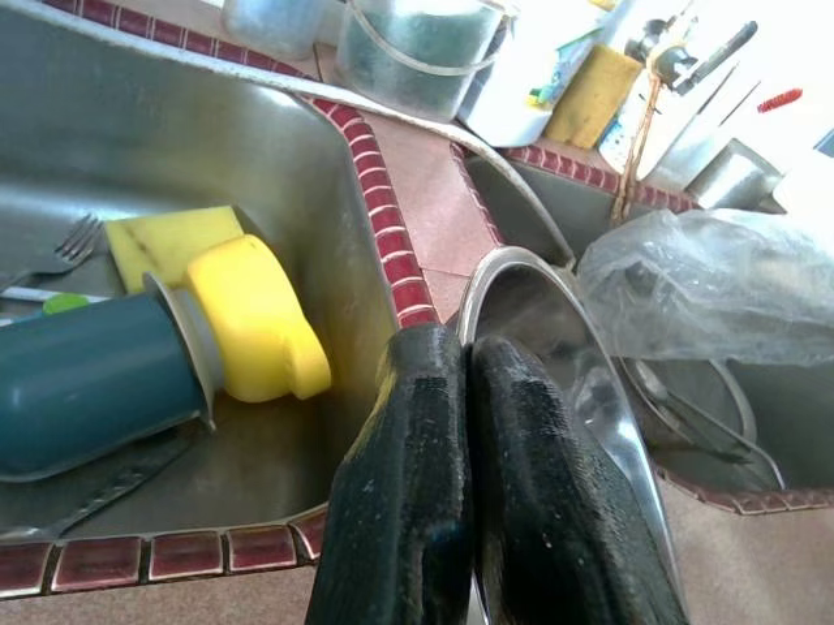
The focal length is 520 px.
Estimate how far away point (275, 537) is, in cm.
15.1
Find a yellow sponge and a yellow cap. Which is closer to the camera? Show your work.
Yellow sponge: pixel (158, 244), depth ≈ 37.5 cm
Yellow cap: pixel (274, 357), depth ≈ 29.3 cm
Comparison: 29.3 < 37.5
Answer: yellow cap
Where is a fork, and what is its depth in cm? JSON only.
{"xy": [71, 253], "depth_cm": 37.4}
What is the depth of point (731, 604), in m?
0.204
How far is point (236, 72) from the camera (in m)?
0.340
